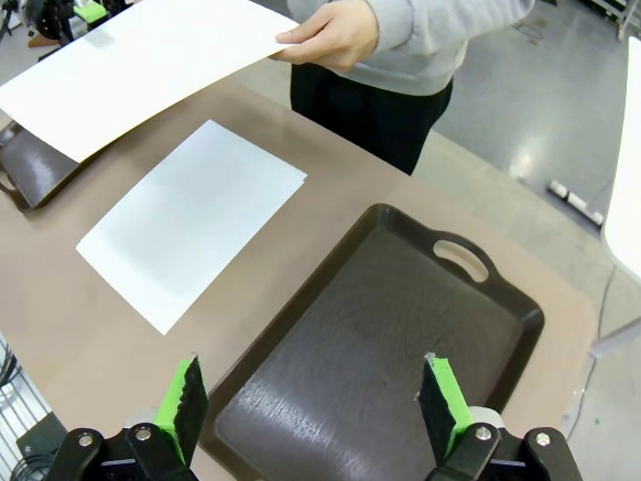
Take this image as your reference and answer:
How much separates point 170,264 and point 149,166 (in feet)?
0.563

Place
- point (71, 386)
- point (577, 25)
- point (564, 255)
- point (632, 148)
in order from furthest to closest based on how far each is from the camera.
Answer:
1. point (577, 25)
2. point (564, 255)
3. point (632, 148)
4. point (71, 386)

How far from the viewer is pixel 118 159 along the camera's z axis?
55.1 cm

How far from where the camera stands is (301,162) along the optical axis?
1.788 ft

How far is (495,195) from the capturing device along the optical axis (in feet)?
5.035

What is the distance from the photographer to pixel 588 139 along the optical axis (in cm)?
167.0

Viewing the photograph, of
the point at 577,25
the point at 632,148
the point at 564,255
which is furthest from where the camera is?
the point at 577,25

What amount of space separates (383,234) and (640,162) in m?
0.549

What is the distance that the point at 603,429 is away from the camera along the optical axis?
1.055 meters

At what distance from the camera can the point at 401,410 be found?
0.402 metres

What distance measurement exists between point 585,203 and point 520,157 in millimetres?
362

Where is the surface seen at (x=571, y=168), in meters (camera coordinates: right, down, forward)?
(1.164, -0.336, 1.596)

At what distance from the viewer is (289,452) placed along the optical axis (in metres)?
0.382

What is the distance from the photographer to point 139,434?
9.4 centimetres

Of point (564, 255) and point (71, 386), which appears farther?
point (564, 255)

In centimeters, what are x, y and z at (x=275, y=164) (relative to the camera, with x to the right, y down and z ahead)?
(-6.1, -10.4, 54.2)

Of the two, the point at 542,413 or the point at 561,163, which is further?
the point at 561,163

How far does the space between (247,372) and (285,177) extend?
0.255 meters

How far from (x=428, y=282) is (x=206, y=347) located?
0.882ft

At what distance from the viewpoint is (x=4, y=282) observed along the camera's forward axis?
0.442 meters

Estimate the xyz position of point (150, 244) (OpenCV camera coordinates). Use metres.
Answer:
(-0.215, 0.005, 0.479)

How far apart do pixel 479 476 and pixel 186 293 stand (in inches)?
16.50
